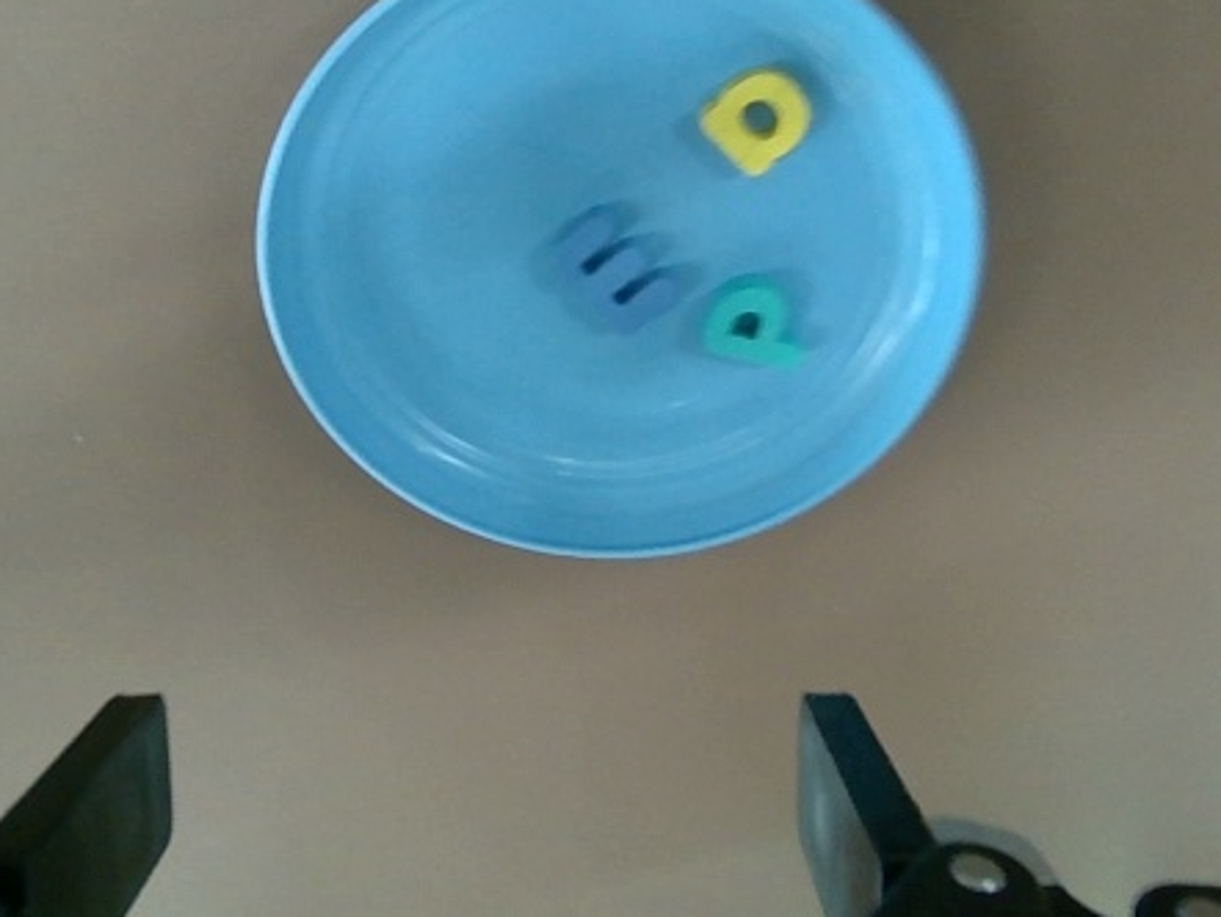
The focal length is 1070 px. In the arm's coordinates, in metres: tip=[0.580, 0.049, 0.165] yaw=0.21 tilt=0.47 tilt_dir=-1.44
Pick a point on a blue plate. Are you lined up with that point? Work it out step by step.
Blue plate: pixel (512, 106)
Spot straight below the gripper: (536, 220)
Offset right in the picture ≈ -0.005 m
Offset up in the picture ≈ 0.034 m
Picture right, in the arm's axes = (cos(yaw), sin(yaw)) = (cos(0.21), sin(0.21)) = (0.978, 0.208)
Picture up, in the arm's axes = (-sin(yaw), cos(yaw)) = (-0.208, 0.978)
Move = offset right * picture right + offset up * picture up = -0.005 * (0.978, 0.208) + 0.034 * (-0.208, 0.978) = (-0.012, 0.032) m
Goal = tip + move = (0.580, 0.049) + (-0.012, 0.032) = (0.568, 0.081) m
Distance to move = sqrt((-0.012)^2 + 0.032^2) = 0.034 m
Lined up (within 0.02 m)? 0.034 >= 0.02, so no
